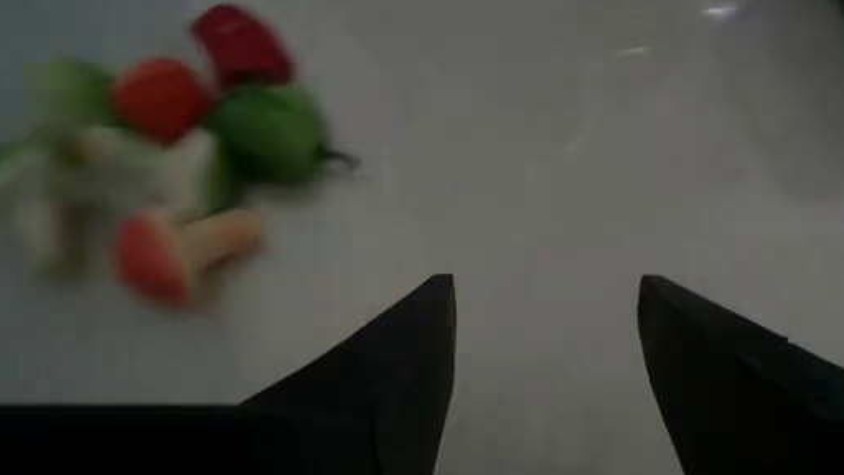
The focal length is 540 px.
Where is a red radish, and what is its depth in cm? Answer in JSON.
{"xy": [162, 96], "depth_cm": 15.9}
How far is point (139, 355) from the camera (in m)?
0.15
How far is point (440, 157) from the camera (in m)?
0.19
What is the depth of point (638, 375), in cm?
16.7
